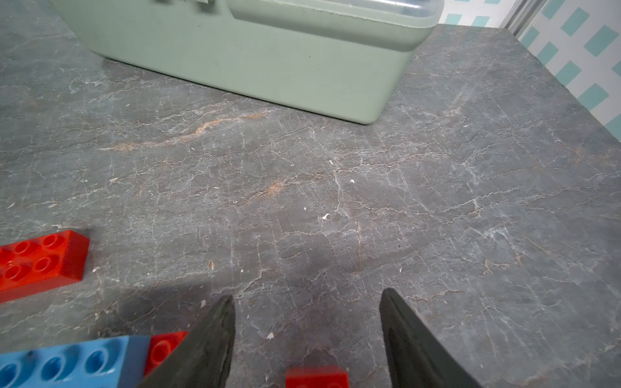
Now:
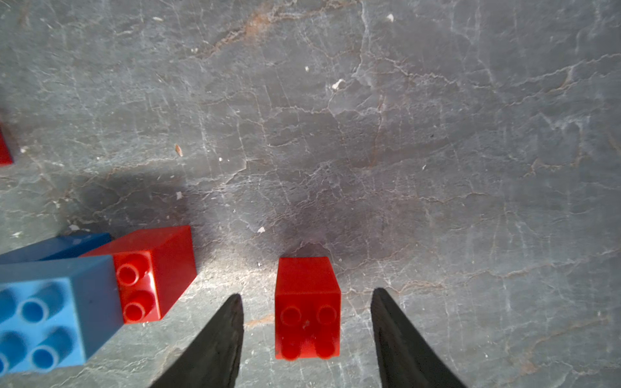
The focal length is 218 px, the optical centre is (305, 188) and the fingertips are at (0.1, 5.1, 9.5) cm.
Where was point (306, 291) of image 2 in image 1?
[315, 374]
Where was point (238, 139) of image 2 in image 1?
[257, 254]
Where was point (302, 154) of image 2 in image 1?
[304, 264]
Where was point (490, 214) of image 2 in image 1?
[473, 310]
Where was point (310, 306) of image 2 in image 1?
[319, 384]
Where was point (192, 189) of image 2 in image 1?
[215, 297]
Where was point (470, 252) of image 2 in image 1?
[473, 353]
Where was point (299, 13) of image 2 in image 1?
[299, 181]
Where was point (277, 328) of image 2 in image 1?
out of view
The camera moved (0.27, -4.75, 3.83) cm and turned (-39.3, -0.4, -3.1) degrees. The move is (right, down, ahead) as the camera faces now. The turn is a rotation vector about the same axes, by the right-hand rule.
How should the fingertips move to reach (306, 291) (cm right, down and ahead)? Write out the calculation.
Match in image 1: (315, 374)
Lens distortion: small
Corrected for the turn = (315, 374) rotated by (39.3, 0.4, 3.1) degrees = (310, 193)
Disparity in y = 193 - 291 = -98 px
Pixels from centre = 193 - 188 = 5 px
Depth = (focal length * move down - pixels from centre * move ahead) / disparity = (218 * (-4.75) - 5 * 3.83) / (-98) = (-1035.5 - 19.15) / (-98) = -1054.65 / (-98) = 10.8 cm
Right of the camera ≈ 0.1 cm
Down from the camera ≈ 4.8 cm
Offset = (right, down, depth) - fingertips = (0.1, 4.8, 10.8) - (0.1, 5.1, 9.5) = (0.0, -0.3, 1.3) cm
Is that point where the fingertips would close? maybe
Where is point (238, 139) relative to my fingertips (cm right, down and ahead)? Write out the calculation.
Match in image 1: (257, 254)
Lens distortion: small, but non-square pixels can throw off triangulation
Estimated depth ≈ 13.1 cm
Right of the camera ≈ -4.0 cm
Down from the camera ≈ -2.7 cm
Offset = (right, down, depth) - fingertips = (-4.0, -2.7, 13.1) - (0.1, 5.1, 9.5) = (-4.1, -7.8, 3.6) cm
Is that point where the fingertips would close? no
